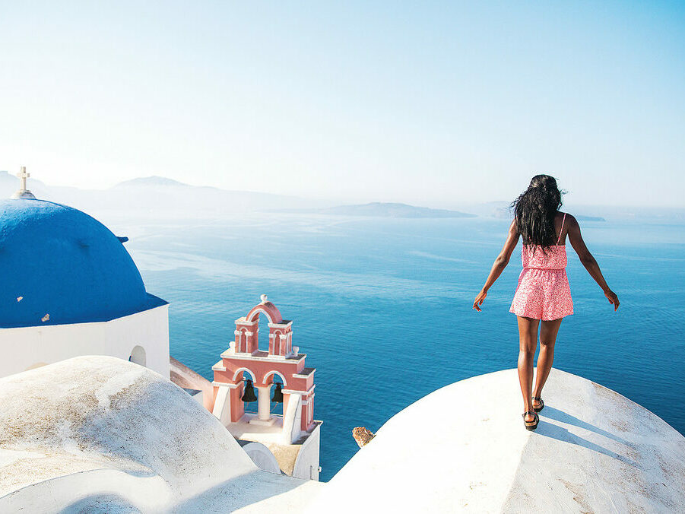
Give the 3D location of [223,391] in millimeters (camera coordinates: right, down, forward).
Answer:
(-2822, 3170, 12320)

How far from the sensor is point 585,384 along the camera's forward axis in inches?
189

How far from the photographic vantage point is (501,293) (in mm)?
58501

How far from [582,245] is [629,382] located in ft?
118

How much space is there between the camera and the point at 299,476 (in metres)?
11.4

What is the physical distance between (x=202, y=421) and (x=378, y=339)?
3579cm

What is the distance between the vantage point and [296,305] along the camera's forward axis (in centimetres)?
5102

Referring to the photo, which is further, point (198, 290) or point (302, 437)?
point (198, 290)

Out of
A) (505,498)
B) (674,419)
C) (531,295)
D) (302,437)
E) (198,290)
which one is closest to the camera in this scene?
(505,498)

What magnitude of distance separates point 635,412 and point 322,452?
20.3 m

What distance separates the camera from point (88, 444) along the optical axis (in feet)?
15.0

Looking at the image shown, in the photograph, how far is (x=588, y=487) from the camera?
137 inches

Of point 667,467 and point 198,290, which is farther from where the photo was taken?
point 198,290

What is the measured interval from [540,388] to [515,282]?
64569 millimetres

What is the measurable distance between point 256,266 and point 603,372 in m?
49.1

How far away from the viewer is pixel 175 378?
13.1 meters

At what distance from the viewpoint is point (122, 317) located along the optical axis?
971 centimetres

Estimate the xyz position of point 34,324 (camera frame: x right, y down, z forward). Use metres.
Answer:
(-5.21, 1.14, 8.71)

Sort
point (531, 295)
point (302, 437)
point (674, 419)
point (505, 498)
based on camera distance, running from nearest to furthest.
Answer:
point (505, 498), point (531, 295), point (302, 437), point (674, 419)

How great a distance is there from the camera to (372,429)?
82.9ft

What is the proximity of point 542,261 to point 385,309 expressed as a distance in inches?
1847

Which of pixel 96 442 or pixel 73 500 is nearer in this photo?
pixel 73 500

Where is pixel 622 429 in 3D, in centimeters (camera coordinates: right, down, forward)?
(220, 136, 423)
